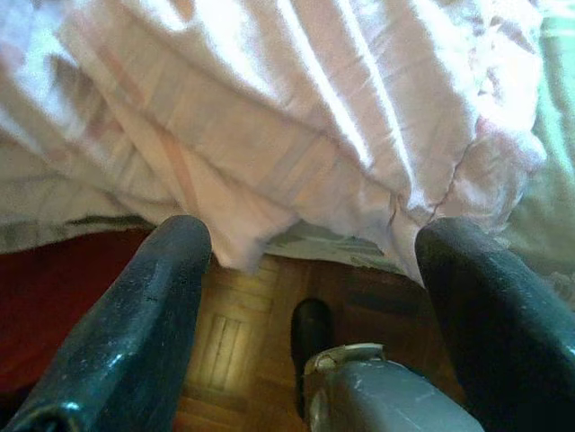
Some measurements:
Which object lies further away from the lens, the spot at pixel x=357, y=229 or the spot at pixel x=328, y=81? the spot at pixel x=357, y=229
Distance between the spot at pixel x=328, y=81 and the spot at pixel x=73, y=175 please roughly 18.2 cm
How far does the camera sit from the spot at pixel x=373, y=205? roughly 21.6 cm
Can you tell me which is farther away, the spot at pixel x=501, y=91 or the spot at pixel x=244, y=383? the spot at pixel x=244, y=383
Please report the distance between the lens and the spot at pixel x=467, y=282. roughly 7.6 cm
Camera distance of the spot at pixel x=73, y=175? roughly 24.2 cm
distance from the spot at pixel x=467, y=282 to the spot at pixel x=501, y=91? roughly 16.9 cm
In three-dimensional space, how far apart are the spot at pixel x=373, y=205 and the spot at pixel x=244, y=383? roughly 52.2 cm
